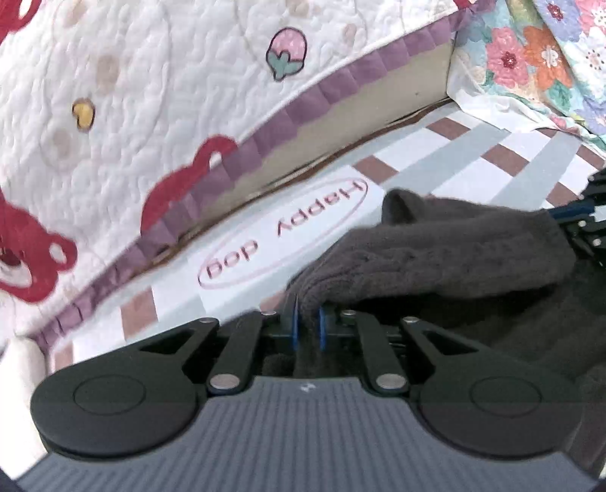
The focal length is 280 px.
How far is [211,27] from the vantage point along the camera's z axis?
26.6 cm

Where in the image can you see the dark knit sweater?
(447, 250)

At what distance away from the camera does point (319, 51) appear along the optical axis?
0.346 metres

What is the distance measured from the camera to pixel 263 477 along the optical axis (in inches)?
1.35

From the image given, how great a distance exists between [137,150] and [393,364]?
0.379 meters

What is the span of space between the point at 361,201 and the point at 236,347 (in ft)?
1.111

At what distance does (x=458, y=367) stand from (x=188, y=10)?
398 millimetres

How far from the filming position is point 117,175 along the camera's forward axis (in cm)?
31.9

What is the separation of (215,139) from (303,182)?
15.4 centimetres

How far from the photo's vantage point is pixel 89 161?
0.286 m

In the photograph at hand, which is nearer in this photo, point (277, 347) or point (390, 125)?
point (277, 347)

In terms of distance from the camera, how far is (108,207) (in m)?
0.336

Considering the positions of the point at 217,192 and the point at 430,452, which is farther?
the point at 217,192

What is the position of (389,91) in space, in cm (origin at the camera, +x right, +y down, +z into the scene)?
(14.8, -25.8, 44.8)

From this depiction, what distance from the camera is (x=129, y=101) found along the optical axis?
27.3 centimetres

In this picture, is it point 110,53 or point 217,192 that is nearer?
point 110,53

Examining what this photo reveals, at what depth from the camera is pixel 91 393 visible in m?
0.045

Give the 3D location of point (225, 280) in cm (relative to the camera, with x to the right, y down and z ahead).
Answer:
(-10.6, 5.8, 36.0)
